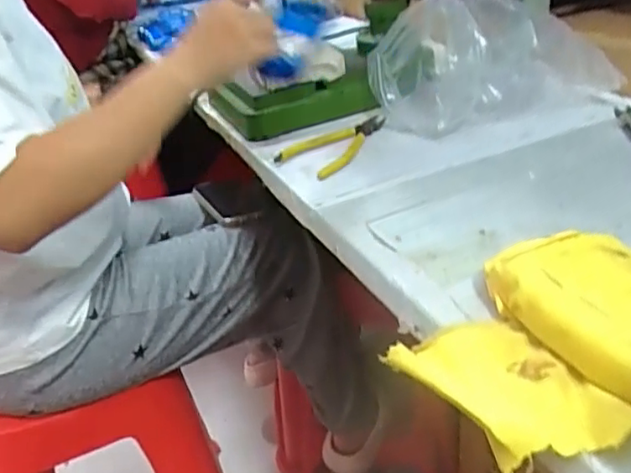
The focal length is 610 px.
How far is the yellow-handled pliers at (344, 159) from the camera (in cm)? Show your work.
Edge pixels: (274, 161), (384, 123)
Physical size across the line of sight ≈ 13.9 cm
Apparent size = sqrt((384 - 274)^2 + (161 - 123)^2) = 116 px
Distance from the camera = focal length * physical size / apparent size = 610 * 13.9 / 116 = 73.1 cm
